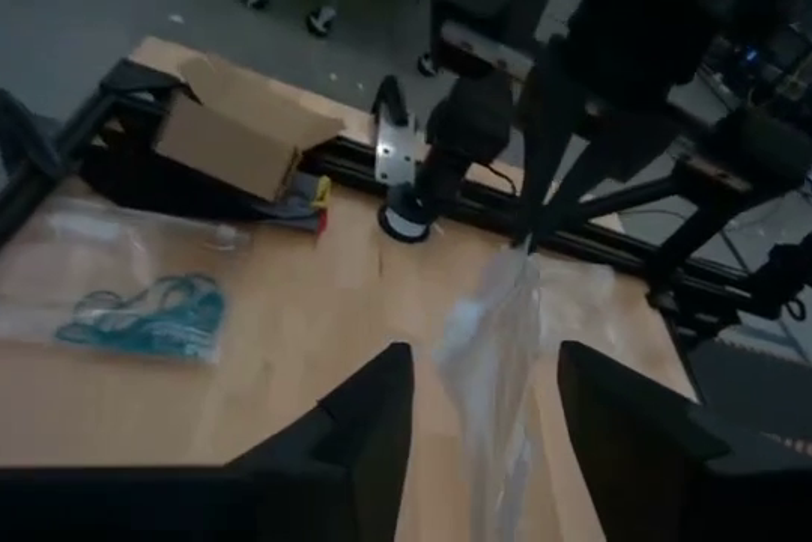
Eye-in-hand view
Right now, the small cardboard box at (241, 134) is 369 millimetres from the gripper tips.
